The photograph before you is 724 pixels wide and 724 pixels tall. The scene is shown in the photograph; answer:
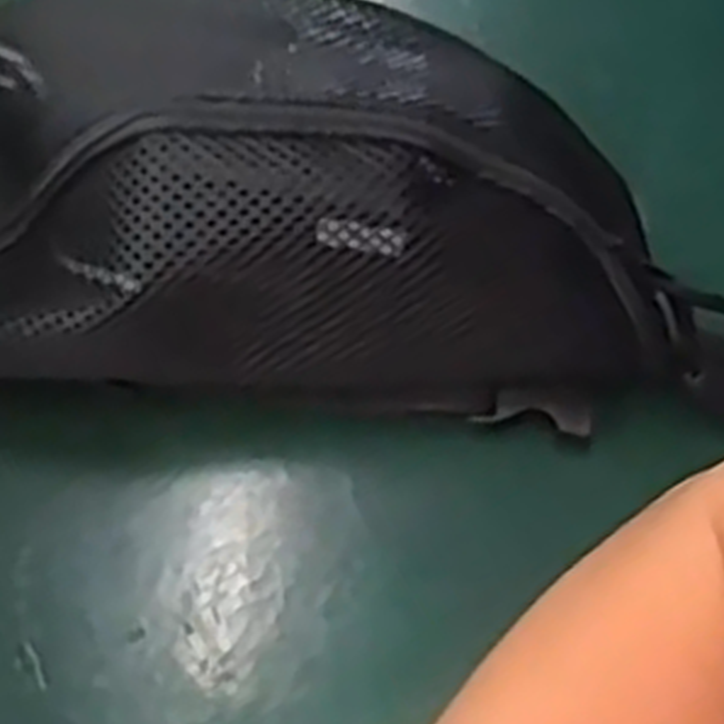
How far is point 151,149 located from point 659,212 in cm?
22.3

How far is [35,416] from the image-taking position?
439 millimetres

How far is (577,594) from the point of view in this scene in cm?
37.0

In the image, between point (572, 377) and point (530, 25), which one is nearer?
point (572, 377)

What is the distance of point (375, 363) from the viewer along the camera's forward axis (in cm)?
43.6

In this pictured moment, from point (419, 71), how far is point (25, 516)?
187 millimetres

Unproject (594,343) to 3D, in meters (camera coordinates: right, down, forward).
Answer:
(0.073, -0.005, 0.440)

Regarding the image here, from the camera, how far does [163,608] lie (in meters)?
0.409

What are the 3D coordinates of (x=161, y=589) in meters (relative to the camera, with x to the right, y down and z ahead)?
(-0.061, 0.069, 0.413)

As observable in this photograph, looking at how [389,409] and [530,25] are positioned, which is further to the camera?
[530,25]

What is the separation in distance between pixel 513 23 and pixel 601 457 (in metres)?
0.250

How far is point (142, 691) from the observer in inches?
15.54

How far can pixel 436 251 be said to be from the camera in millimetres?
428

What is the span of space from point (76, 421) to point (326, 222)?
0.351 feet

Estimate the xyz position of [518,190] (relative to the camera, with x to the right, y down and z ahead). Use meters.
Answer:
(0.047, -0.051, 0.420)

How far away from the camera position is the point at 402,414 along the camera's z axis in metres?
0.443

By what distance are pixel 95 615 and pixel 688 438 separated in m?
0.197

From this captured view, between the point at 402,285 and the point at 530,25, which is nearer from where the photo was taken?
the point at 402,285

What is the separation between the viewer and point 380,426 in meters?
0.442

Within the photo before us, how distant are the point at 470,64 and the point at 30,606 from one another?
22.4 cm

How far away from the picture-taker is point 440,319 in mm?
436
